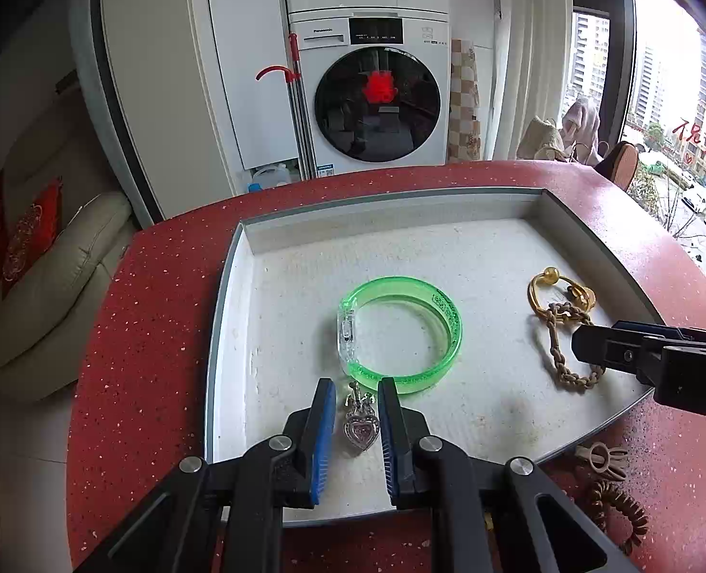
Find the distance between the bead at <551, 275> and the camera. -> 0.189 m
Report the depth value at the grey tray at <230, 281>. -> 0.183 m
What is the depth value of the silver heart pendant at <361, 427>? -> 0.135 m
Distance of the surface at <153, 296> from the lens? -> 0.231 m
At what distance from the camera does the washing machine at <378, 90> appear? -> 0.936 m
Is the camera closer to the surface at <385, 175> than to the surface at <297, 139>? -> yes
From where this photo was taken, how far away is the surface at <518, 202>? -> 0.250 m
